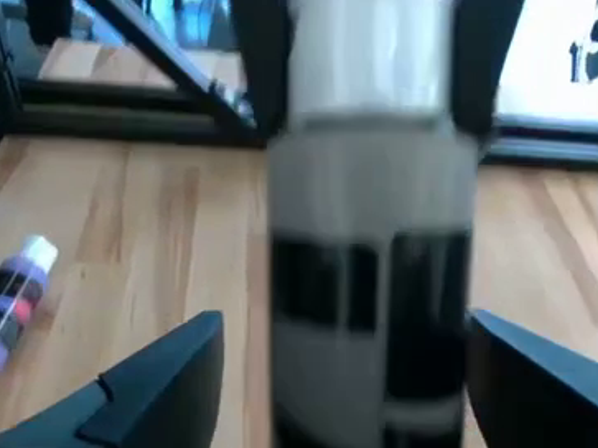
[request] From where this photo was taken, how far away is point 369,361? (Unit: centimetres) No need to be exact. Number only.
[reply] 7
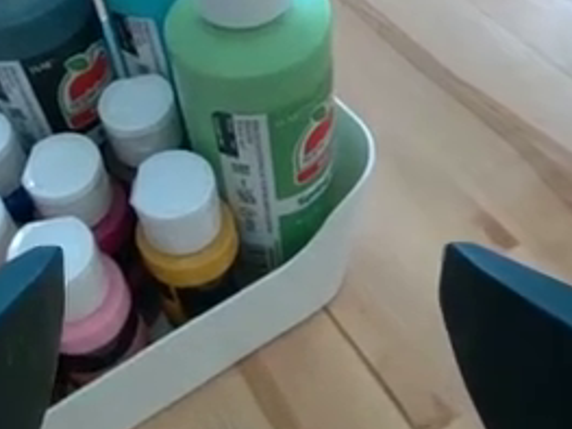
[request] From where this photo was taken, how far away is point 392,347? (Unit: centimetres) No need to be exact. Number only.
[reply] 29
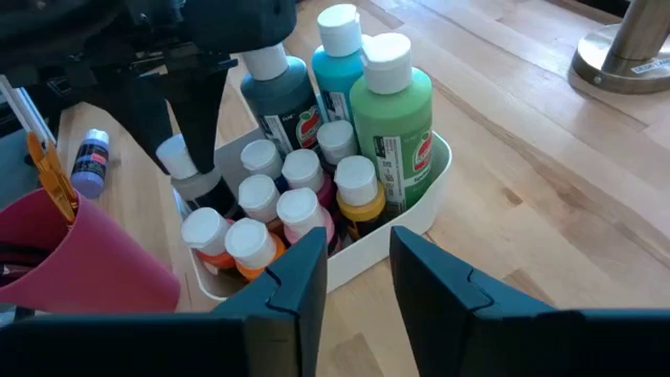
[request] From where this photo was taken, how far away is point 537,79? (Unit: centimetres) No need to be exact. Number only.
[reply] 38
